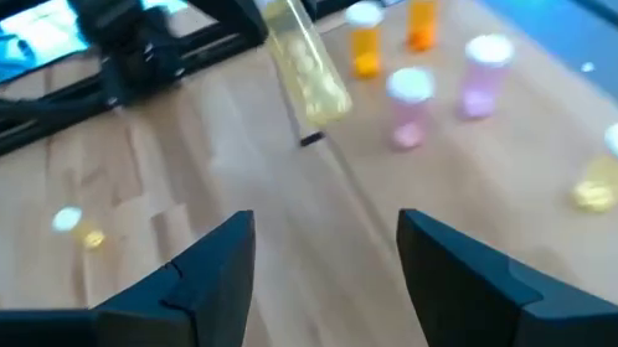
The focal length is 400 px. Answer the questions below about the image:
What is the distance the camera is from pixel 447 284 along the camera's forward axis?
8.1cm

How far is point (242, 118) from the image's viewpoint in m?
0.549

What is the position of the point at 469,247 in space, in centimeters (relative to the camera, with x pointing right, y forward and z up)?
(3.2, 8.3, -1.5)

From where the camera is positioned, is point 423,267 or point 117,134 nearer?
point 423,267

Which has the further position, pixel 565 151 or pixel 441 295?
pixel 565 151

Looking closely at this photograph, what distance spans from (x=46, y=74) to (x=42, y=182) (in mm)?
243

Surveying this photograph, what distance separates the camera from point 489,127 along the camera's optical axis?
30.6 centimetres

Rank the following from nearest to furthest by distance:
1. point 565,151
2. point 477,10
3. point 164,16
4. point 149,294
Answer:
point 149,294
point 565,151
point 477,10
point 164,16

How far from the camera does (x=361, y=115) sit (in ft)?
1.084

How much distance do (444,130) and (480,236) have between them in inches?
3.43

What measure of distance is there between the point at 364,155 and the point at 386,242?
0.150 meters

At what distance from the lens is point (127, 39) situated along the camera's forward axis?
1.772 ft

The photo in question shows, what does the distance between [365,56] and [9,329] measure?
330mm

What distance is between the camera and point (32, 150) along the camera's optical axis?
578 millimetres

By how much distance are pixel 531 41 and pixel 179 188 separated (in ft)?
1.342

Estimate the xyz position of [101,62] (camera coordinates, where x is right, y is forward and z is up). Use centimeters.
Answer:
(-34.3, 64.0, 18.3)

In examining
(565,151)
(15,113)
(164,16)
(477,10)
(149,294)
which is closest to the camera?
(149,294)

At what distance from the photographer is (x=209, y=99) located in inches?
22.78

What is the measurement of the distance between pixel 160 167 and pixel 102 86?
19.2cm

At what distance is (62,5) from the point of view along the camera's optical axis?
2.543 feet

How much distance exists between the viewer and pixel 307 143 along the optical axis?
1.675 ft

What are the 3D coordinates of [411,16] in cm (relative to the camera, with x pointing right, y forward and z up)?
(8.7, 33.9, 13.4)

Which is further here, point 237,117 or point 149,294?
point 237,117
